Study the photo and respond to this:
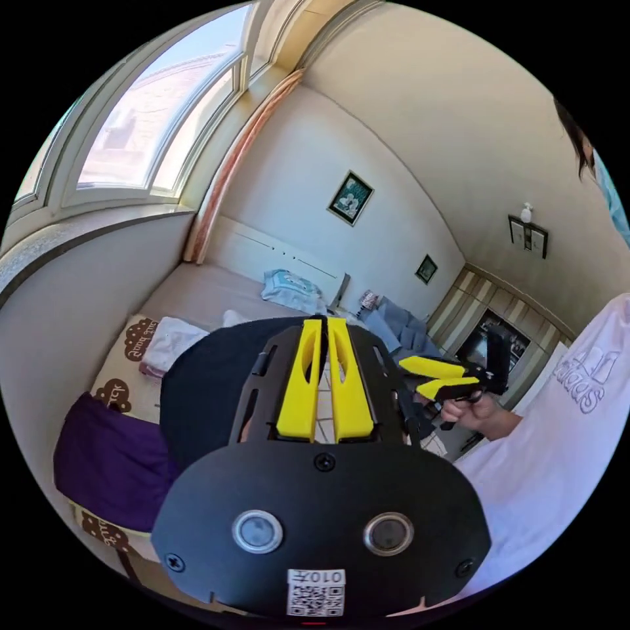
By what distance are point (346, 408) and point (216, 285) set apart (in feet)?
5.659

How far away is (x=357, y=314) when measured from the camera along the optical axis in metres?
2.907

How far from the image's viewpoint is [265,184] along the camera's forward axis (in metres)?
1.579

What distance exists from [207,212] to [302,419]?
6.055 ft

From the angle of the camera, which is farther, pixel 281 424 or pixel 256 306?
pixel 256 306

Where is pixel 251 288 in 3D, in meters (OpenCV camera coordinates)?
(-0.690, -0.339, 1.802)

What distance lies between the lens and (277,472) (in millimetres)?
43

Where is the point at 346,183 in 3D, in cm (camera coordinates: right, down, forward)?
(34.7, -167.1, 185.1)

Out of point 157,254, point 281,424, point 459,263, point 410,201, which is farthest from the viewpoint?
point 459,263

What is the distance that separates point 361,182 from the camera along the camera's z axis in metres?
1.890

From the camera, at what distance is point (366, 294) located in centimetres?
272.8

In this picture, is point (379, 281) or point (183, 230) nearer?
point (183, 230)

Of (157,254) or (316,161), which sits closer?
(157,254)

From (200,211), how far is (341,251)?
1711 millimetres

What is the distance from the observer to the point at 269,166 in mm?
1477

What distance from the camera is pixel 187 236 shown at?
51.67 inches

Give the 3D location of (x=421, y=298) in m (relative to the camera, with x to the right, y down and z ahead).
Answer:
(2.114, -0.473, 3.405)

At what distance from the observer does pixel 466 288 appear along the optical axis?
326.9cm

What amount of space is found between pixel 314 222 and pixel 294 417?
2280 mm

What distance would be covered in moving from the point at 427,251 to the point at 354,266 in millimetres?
1579

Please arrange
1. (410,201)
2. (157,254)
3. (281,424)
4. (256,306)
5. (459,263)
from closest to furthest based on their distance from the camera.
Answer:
(281,424), (157,254), (256,306), (410,201), (459,263)

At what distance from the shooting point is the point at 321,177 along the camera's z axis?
172.9 cm

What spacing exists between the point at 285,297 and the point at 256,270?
52.8 centimetres
